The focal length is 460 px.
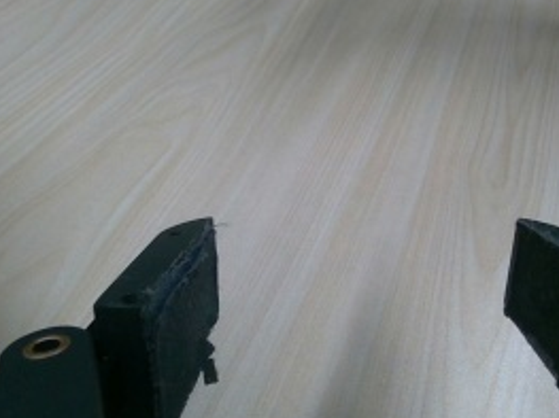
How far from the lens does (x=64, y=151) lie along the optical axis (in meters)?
0.239

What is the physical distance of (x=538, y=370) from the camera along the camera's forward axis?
15.9 cm

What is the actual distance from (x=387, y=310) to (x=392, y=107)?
0.129m

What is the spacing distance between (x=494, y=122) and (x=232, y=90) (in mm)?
149

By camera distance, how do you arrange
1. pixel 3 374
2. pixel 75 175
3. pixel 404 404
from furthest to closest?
1. pixel 75 175
2. pixel 404 404
3. pixel 3 374

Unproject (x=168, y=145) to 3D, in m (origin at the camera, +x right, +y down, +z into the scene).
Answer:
(-0.055, -0.032, 0.240)

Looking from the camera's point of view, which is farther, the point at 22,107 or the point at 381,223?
the point at 22,107

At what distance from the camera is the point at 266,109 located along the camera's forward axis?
0.258m

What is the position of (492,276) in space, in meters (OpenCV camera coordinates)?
(0.089, 0.029, 0.185)

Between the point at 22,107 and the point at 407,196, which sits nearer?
the point at 407,196

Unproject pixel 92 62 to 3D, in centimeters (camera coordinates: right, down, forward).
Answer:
(-11.0, -8.7, 28.8)

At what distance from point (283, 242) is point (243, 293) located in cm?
2.9

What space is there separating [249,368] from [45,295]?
0.086 metres

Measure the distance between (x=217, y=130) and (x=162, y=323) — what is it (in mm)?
184

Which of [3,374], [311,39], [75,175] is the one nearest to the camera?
[3,374]

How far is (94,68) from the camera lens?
0.284 meters

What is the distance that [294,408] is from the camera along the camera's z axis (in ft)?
0.508

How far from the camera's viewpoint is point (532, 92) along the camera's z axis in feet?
0.875

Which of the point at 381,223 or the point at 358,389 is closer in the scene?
the point at 358,389

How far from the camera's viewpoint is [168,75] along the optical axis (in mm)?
279

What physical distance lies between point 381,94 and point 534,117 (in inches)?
3.48

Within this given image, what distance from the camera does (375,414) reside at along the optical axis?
0.499 ft

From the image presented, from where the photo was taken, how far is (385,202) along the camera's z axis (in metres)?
0.213
